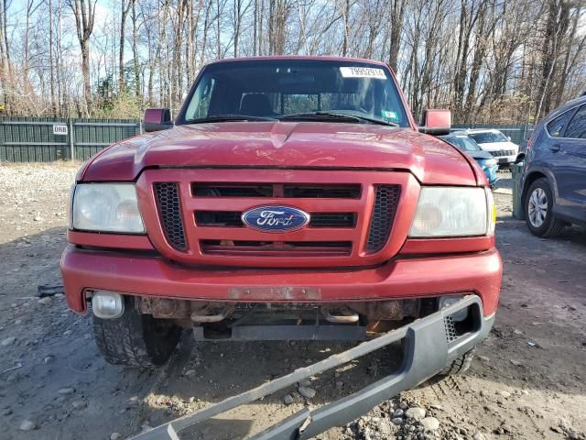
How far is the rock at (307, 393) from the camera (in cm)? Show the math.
Edge pixels: (298, 388), (315, 395)
Actual span ≈ 10.0 cm
Span in pixels = sqrt((315 - 298)^2 + (395 - 388)^2) = 18 px
Focal length ≈ 460 px
Distance from the camera = focal length * actual span / span in pixels = 460 * 10.0 / 18 = 255.6 cm
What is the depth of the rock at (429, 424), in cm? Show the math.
Edge pixels: (420, 423), (439, 423)
Actual span ≈ 9.1 cm
Span in pixels = 439 - 420 = 19 px
Distance from the camera = focal length * actual span / span in pixels = 460 * 9.1 / 19 = 220.3 cm
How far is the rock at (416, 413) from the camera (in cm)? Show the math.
Edge pixels: (405, 411), (425, 416)
Actual span ≈ 10.0 cm
Span in pixels = sqrt((425 - 405)^2 + (416 - 411)^2) = 21 px
Distance from the camera = focal length * actual span / span in pixels = 460 * 10.0 / 21 = 219.0 cm
